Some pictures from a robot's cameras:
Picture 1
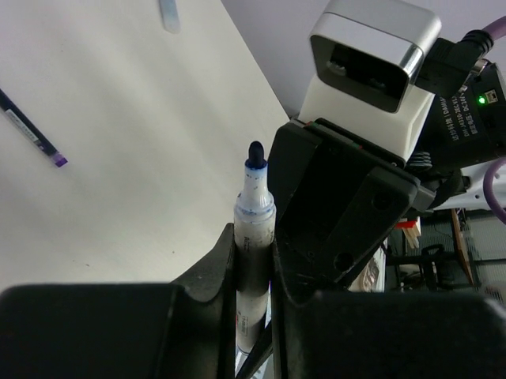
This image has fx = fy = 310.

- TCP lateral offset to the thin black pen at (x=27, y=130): 7.5 in left
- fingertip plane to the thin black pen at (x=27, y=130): 4.9 in
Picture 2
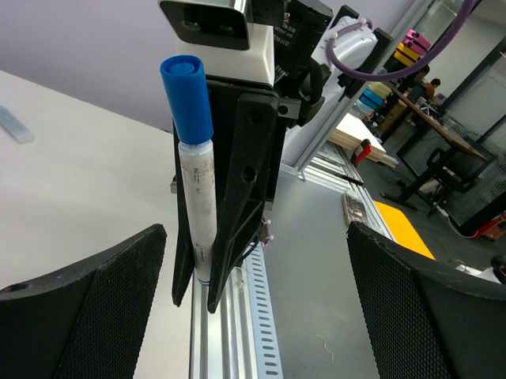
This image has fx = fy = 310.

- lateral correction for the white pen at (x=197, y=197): Left
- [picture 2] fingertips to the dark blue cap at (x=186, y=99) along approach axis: 0.5 in
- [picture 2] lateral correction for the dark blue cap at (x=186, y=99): Left
